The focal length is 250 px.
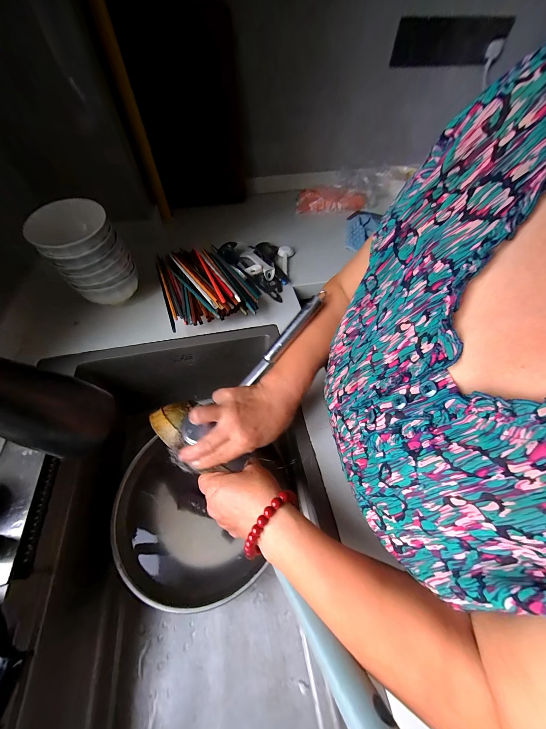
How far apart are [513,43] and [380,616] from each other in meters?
1.383

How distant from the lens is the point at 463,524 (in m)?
0.153

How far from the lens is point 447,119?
3.380 ft

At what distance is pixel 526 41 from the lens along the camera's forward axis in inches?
28.90

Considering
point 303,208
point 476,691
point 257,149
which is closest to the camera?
point 476,691

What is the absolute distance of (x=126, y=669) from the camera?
387 mm

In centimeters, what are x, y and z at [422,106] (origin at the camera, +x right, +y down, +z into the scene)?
(56.8, -98.1, 96.7)

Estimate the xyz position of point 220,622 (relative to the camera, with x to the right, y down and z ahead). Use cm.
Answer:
(-8.7, 42.6, 41.9)

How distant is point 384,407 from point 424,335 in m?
0.063

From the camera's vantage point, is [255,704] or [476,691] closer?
[476,691]

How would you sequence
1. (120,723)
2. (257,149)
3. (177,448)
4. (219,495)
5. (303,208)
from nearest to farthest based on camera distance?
(219,495), (177,448), (120,723), (303,208), (257,149)

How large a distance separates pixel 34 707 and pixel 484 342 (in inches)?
28.20

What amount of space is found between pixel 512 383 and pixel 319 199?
85.1 centimetres

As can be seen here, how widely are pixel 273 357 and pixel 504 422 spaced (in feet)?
0.785

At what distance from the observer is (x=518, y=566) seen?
0.141 metres

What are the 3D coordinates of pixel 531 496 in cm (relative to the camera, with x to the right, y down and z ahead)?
(12.9, 6.6, 12.7)

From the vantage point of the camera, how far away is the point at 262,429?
29.4 centimetres

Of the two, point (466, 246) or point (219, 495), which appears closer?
point (466, 246)

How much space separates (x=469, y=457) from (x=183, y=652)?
0.531 m

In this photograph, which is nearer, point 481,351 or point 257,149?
point 481,351

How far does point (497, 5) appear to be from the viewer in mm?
662

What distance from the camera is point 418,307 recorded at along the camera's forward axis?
7.62 inches

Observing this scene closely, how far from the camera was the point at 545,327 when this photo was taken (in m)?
0.133
